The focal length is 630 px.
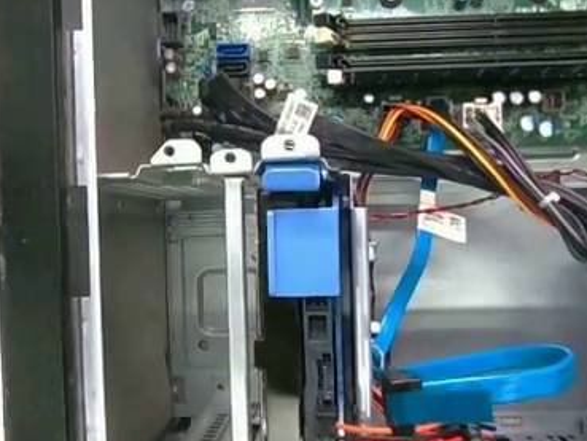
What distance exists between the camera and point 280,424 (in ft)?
0.632

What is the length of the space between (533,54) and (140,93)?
7.48 inches

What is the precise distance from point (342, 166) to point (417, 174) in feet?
0.108

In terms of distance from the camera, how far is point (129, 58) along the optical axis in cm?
27.5

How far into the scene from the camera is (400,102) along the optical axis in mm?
302

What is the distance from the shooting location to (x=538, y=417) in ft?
1.099

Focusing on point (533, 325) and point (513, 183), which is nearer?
point (513, 183)

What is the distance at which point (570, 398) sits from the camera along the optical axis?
1.094 ft

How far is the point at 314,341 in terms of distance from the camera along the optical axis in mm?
193

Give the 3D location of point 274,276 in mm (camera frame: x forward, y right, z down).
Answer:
(187, -6, 17)

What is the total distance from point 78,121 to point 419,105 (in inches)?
6.42

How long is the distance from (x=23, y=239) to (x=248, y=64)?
0.180 m

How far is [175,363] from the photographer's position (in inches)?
13.59

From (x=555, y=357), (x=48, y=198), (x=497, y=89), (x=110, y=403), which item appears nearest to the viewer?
(x=48, y=198)

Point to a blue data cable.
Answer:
(478, 378)

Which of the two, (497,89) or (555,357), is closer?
(555,357)

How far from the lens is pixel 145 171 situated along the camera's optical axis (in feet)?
0.640

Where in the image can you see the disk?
[322, 354]

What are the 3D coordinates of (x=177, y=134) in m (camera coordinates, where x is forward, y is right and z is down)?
(0.311, -0.056, -0.042)
